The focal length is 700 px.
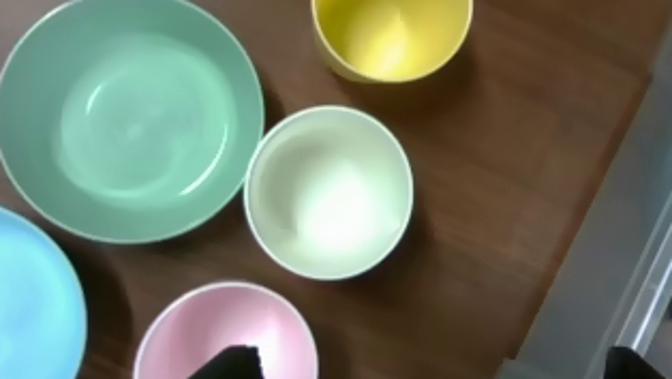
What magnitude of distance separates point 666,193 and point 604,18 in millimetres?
140

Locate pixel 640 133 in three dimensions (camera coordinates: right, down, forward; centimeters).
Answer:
(18.9, -3.4, 41.0)

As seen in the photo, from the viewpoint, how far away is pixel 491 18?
41.1cm

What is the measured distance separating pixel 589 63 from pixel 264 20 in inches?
7.97

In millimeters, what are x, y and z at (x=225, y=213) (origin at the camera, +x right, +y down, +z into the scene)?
(-59, 12, 394)

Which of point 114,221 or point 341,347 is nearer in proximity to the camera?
point 114,221

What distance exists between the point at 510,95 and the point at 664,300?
16.7cm

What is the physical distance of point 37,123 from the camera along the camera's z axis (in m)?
0.368

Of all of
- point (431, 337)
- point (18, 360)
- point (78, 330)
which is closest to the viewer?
point (78, 330)

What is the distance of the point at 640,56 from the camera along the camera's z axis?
424 millimetres

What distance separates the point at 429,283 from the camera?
409mm

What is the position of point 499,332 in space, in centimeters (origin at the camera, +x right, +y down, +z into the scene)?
(9.9, 8.6, 41.5)

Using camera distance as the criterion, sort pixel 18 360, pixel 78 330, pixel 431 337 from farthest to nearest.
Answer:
1. pixel 431 337
2. pixel 18 360
3. pixel 78 330

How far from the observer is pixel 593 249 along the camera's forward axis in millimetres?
395

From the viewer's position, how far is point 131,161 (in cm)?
38.7

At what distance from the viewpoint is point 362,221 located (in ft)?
1.239

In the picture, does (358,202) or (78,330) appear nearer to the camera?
(78,330)

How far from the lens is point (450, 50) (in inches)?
12.70

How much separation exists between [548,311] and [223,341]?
185 mm

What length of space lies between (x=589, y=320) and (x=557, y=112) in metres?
0.131

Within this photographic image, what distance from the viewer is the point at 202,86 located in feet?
1.275

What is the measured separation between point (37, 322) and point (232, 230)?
0.104 meters
